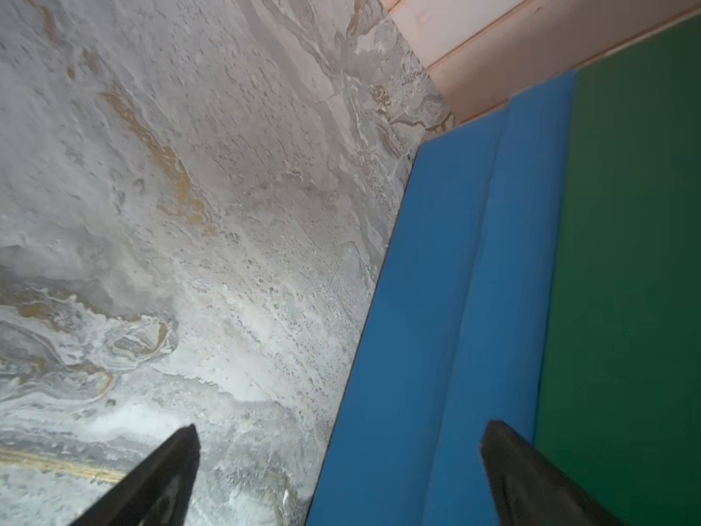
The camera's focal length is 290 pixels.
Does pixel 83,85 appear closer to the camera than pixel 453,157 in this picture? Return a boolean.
true
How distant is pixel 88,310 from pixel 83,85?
90 millimeters
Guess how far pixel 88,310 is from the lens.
121 millimeters
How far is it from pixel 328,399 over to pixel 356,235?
111 millimeters
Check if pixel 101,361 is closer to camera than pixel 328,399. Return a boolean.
true
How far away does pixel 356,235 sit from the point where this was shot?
222 millimeters
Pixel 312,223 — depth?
197 millimeters
